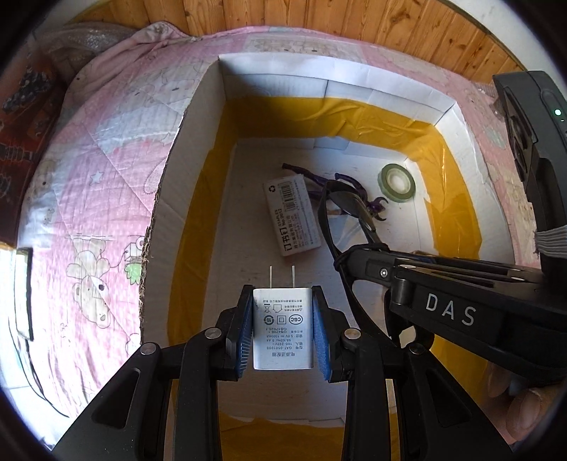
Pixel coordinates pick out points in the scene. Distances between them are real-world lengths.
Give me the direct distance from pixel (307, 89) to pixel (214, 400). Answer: 0.208 meters.
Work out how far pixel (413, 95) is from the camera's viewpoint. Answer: 0.139 meters.
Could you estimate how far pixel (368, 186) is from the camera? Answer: 0.227 meters.
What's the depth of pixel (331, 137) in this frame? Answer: 0.217 meters.
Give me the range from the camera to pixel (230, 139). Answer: 0.202 meters.
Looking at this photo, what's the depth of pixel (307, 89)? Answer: 0.155 meters.
